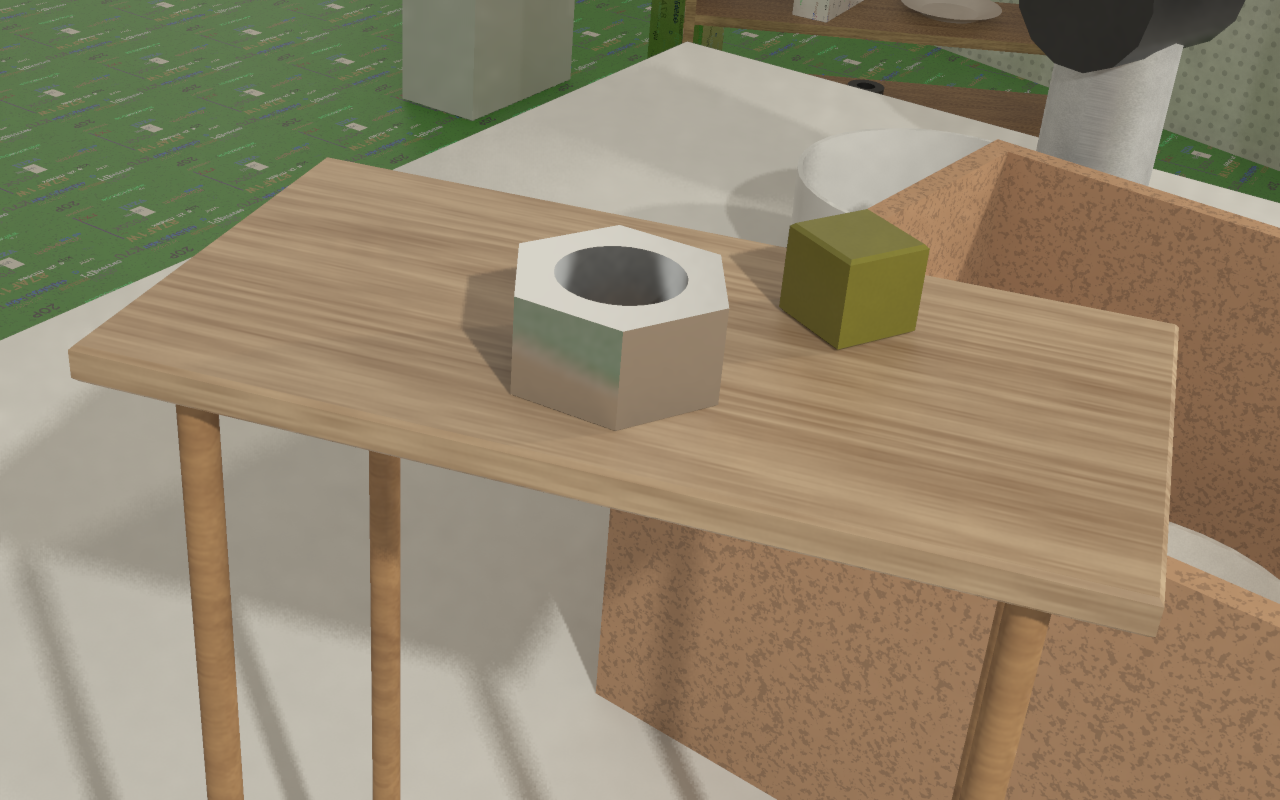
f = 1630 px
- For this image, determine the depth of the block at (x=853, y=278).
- 12.5 inches
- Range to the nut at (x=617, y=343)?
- 11.1 inches
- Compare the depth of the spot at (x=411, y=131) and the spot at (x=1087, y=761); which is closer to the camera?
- the spot at (x=1087, y=761)
